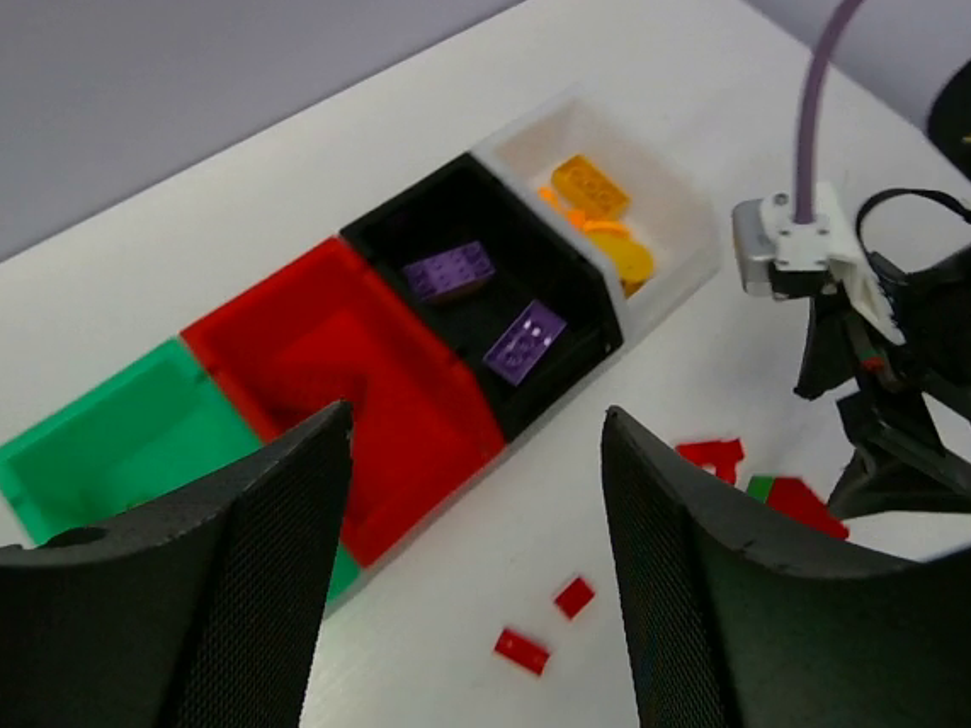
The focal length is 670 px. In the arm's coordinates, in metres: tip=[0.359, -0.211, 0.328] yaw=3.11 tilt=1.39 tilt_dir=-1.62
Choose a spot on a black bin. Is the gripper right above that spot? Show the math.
Black bin: pixel (405, 233)
Going straight down, the gripper lands at: (445, 604)
Gap right in the image ≈ -0.045 m
Gap up in the image ≈ 0.253 m
Image right, in the arm's axes = (cos(yaw), sin(yaw)) = (cos(3.11), sin(3.11)) = (-1.000, 0.032)
Image up, in the arm's axes = (-sin(yaw), cos(yaw)) = (-0.032, -1.000)
Move = gap right × image right + gap up × image up = -0.045 × (-1.000, 0.032) + 0.253 × (-0.032, -1.000) = (0.037, -0.254) m
Target = tip + move = (0.359, -0.211) + (0.037, -0.254) = (0.396, -0.465) m
Distance to move = √(0.037² + (-0.254)²) = 0.257 m
Lined up (within 0.02 m)? 0.257 ≥ 0.02, so no
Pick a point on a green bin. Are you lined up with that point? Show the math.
Green bin: pixel (102, 451)
Going straight down, the gripper lands at: (445, 604)
Gap right in the image ≈ -0.223 m
Gap up in the image ≈ 0.080 m
Image right, in the arm's axes = (cos(yaw), sin(yaw)) = (cos(3.11), sin(3.11)) = (-1.000, 0.032)
Image up, in the arm's axes = (-sin(yaw), cos(yaw)) = (-0.032, -1.000)
Move = gap right × image right + gap up × image up = -0.223 × (-1.000, 0.032) + 0.080 × (-0.032, -1.000) = (0.220, -0.087) m
Target = tip + move = (0.359, -0.211) + (0.220, -0.087) = (0.579, -0.298) m
Distance to move = √(0.220² + (-0.087)²) = 0.237 m
Lined up (within 0.02 m)? 0.237 ≥ 0.02, so no
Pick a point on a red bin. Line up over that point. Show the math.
Red bin: pixel (351, 385)
Going straight down, the gripper lands at: (445, 604)
Gap right in the image ≈ -0.075 m
Gap up in the image ≈ 0.142 m
Image right, in the arm's axes = (cos(yaw), sin(yaw)) = (cos(3.11), sin(3.11)) = (-1.000, 0.032)
Image up, in the arm's axes = (-sin(yaw), cos(yaw)) = (-0.032, -1.000)
Move = gap right × image right + gap up × image up = -0.075 × (-1.000, 0.032) + 0.142 × (-0.032, -1.000) = (0.070, -0.144) m
Target = tip + move = (0.359, -0.211) + (0.070, -0.144) = (0.429, -0.355) m
Distance to move = √(0.070² + (-0.144)²) = 0.160 m
Lined up already (within 0.02 m)? 0.160 ≥ 0.02, so no
